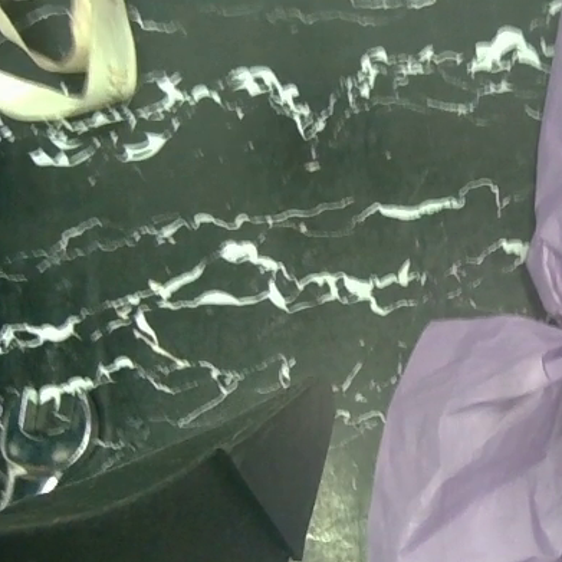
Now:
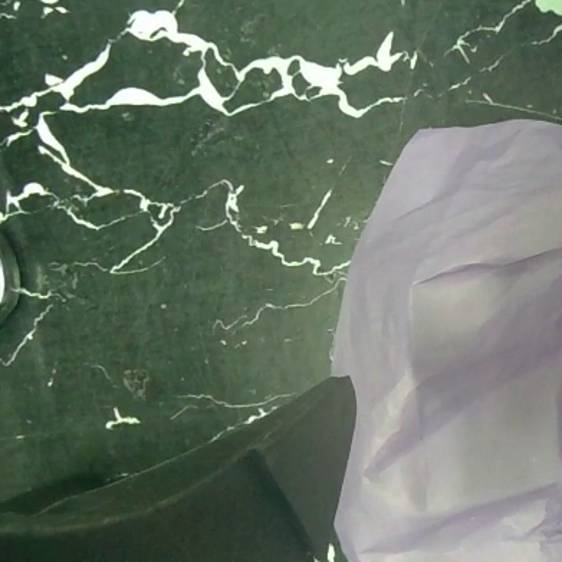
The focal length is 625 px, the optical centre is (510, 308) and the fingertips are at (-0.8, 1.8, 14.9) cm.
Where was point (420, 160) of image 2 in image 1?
[437, 339]
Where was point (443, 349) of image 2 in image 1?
[460, 459]
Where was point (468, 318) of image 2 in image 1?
[476, 438]
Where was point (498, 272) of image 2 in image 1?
[495, 407]
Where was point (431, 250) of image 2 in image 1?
[454, 394]
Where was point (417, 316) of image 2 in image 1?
[444, 436]
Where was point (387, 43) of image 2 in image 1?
[405, 269]
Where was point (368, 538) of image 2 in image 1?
out of view
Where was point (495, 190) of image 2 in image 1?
[492, 356]
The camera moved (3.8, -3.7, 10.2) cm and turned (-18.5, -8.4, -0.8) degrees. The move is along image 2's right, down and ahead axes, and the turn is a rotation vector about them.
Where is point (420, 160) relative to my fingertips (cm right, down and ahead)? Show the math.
Same point in image 1: (437, 339)
Lens distortion: small
With the camera's turn undone = (437, 339) rotated by (18.5, 8.4, 0.8) degrees = (530, 132)
Shift in x = 530 − 420 = 110 px
Pixels from centre = 530 − 510 = 20 px
Depth = (focal length × move right − pixels from centre × move ahead) / shift = (625 × 3.8 − 20 × 10.2) / 110 = (2375 − 204) / 110 = 2171 / 110 = 19.7 cm
Right of the camera = (x − centre x) × depth / focal length = (420 − 510) × 19.7 / 625 = -2.8 cm
Down from the camera = (y − centre y) × depth / focal length = (160 − 308) × 19.7 / 625 = -4.7 cm
Offset = (right, down, depth) − fingertips = (-2.8, -4.7, 19.7) − (-0.8, 1.8, 14.9) = (-2.0, -6.5, 4.8) cm
Between the fingers? no
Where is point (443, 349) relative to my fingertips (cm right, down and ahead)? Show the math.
Same point in image 1: (460, 459)
Lens distortion: small
With the camera's turn undone = (460, 459) rotated by (18.5, 8.4, 0.8) degrees = (552, 254)
Shift in x = 552 − 443 = 109 px
Pixels from centre = 552 − 510 = 42 px
Depth = (focal length × move right − pixels from centre × move ahead) / shift = (625 × 3.8 − 42 × 10.2) / 109 = (2375 − 428.4) / 109 = 1946.6 / 109 = 17.9 cm
Right of the camera = (x − centre x) × depth / focal length = (443 − 510) × 17.9 / 625 = -1.9 cm
Down from the camera = (y − centre y) × depth / focal length = (349 − 308) × 17.9 / 625 = 1.2 cm
Offset = (right, down, depth) − fingertips = (-1.9, 1.2, 17.9) − (-0.8, 1.8, 14.9) = (-1.1, -0.6, 3.0) cm
Between the fingers? no
